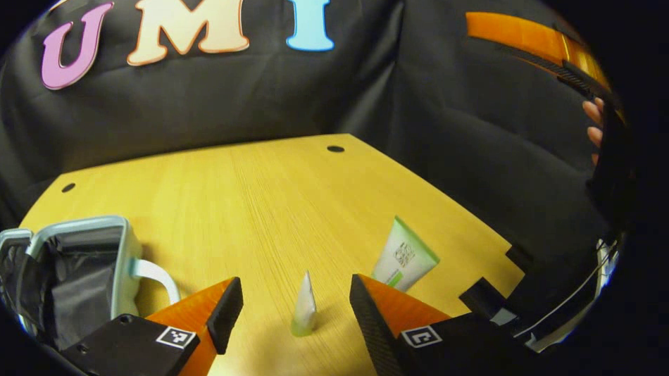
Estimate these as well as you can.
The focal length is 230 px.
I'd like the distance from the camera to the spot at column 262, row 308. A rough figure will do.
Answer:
It's roughly 21 cm from the lens.
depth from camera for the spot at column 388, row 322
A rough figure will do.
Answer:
The depth is 9 cm.
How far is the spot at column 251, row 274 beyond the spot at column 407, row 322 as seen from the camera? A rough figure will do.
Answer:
The spot at column 251, row 274 sits 17 cm further back.
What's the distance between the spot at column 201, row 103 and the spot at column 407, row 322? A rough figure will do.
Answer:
Around 68 cm, point to point.
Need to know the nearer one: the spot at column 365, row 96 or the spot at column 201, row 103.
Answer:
Closer: the spot at column 201, row 103
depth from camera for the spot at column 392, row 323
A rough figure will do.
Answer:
About 8 cm from the camera.
